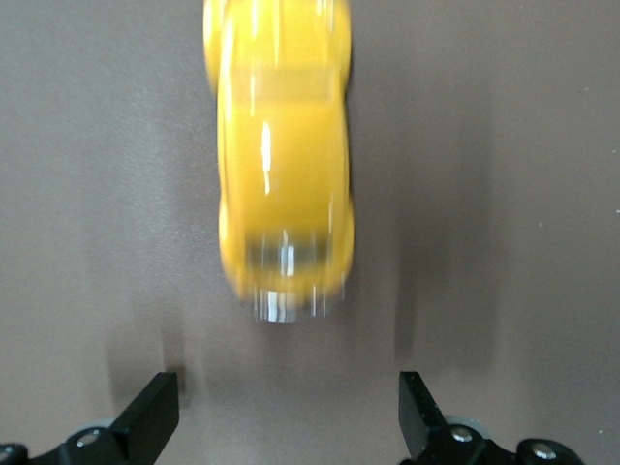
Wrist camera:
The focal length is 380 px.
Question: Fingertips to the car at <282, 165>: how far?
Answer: about 99 mm

